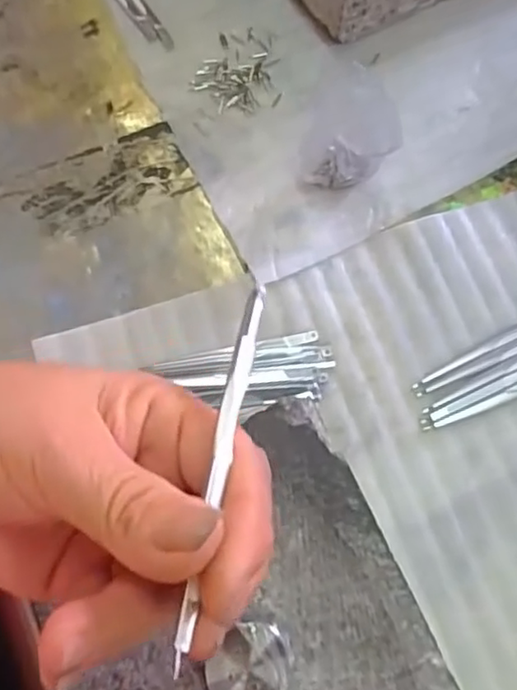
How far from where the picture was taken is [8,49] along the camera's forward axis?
16.68 inches

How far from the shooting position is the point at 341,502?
292 millimetres

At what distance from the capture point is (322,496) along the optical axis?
0.293m

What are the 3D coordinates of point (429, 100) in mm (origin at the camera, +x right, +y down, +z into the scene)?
(115, -166, 406)

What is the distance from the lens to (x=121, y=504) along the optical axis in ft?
0.539

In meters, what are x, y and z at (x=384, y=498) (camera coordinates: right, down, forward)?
(0.067, 0.080, 0.345)

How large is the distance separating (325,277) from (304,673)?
0.669 feet

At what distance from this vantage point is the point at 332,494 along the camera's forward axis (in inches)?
11.54

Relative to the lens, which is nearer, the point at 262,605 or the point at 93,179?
the point at 262,605

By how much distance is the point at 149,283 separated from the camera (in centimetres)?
38.3

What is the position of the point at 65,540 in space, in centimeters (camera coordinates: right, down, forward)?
(-5.9, 5.9, 19.9)

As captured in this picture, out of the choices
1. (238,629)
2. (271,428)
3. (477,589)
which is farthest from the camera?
(477,589)

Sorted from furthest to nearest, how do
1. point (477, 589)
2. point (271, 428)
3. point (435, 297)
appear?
1. point (435, 297)
2. point (477, 589)
3. point (271, 428)

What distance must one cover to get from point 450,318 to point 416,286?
0.089ft

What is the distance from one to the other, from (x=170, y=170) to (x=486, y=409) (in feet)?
0.797

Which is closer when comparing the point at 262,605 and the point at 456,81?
the point at 262,605

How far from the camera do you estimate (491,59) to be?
41.3cm

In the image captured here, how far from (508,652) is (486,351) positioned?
15.1cm

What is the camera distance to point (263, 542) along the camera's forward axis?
0.531 feet

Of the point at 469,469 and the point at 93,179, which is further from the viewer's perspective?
the point at 93,179

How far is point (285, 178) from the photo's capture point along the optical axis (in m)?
0.392

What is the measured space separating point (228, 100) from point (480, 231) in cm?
18.6

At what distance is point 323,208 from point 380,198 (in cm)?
3.6
